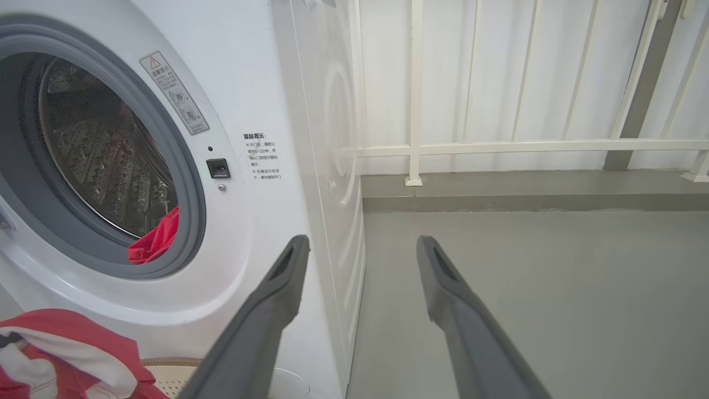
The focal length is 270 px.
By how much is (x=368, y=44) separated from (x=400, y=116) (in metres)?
0.27

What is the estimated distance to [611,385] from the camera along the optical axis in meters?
0.44

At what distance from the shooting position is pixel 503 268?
71.9 cm

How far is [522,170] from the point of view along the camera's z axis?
3.633ft

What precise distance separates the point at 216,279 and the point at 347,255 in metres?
0.21

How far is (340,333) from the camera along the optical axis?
0.41m

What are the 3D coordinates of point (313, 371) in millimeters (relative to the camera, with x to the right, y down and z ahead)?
(-58, 255, 394)

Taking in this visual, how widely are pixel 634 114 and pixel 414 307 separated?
110.6cm

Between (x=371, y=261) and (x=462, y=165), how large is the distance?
616 millimetres

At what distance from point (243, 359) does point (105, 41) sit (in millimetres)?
329

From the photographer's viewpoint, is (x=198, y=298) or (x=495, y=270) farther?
(x=495, y=270)

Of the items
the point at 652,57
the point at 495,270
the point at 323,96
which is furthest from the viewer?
the point at 652,57

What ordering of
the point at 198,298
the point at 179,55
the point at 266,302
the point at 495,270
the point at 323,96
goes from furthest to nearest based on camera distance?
the point at 495,270 → the point at 198,298 → the point at 323,96 → the point at 179,55 → the point at 266,302

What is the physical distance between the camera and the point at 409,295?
665 mm

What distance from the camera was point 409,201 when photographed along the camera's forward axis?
99.2 cm

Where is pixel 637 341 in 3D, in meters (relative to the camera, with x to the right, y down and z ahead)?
(0.559, 0.283, 0.498)

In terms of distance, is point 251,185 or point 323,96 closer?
point 251,185

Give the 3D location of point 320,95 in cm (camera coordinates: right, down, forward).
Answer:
(-3.7, -11.9, 31.5)

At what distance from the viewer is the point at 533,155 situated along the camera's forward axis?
1075mm

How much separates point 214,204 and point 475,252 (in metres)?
0.71

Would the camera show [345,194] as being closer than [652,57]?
Yes

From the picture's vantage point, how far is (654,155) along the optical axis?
1015 millimetres

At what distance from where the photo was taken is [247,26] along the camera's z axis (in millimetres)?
205
